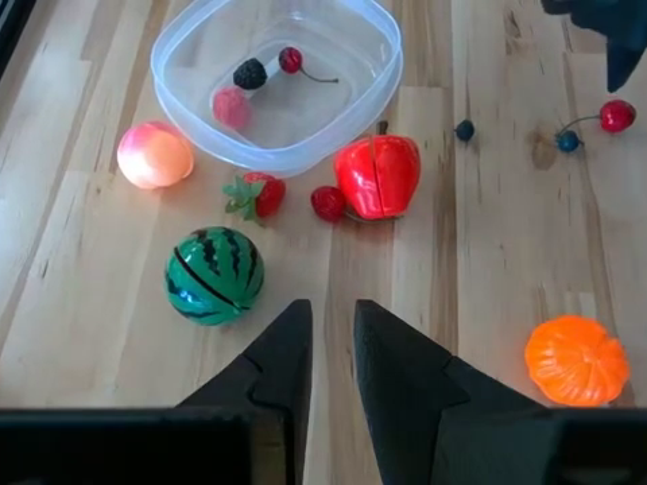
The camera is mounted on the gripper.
- If you flipped this picture across its vertical axis, on which side of the strawberry at 258,197 would the peach ball at 154,155 be: left or right?
- right
- After the strawberry at 258,197 and the peach ball at 154,155 trade places, the strawberry at 258,197 ends up on which side of where it started in the image, left or right?
- left
- Which half of a mirrored copy of this photo contains the striped green ball at 213,275, left or right?
- right
